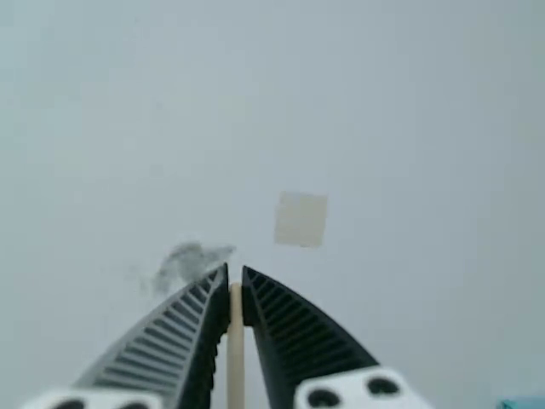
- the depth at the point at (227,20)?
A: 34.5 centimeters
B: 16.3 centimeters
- A
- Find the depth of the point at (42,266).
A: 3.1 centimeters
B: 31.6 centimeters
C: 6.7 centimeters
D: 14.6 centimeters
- B
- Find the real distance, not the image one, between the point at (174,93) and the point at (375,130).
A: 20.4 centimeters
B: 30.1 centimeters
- A
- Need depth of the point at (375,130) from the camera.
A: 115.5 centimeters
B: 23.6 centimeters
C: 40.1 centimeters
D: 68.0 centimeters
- C
